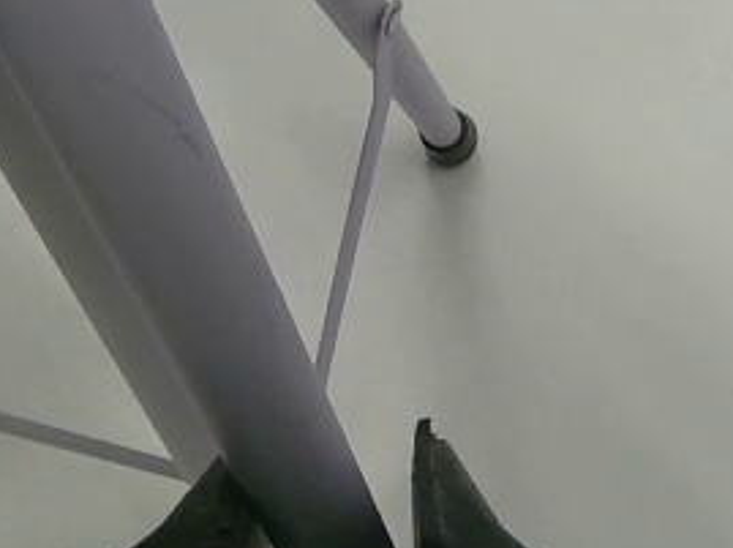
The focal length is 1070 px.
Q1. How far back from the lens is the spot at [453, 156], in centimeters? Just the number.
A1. 39.2

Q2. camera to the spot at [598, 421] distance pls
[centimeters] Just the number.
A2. 34.2

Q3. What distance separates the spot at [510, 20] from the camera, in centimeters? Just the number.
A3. 42.8

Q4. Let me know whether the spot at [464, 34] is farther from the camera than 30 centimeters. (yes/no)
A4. Yes

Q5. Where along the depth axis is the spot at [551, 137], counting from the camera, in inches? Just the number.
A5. 15.7

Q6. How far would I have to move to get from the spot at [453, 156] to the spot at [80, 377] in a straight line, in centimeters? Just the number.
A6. 15.3

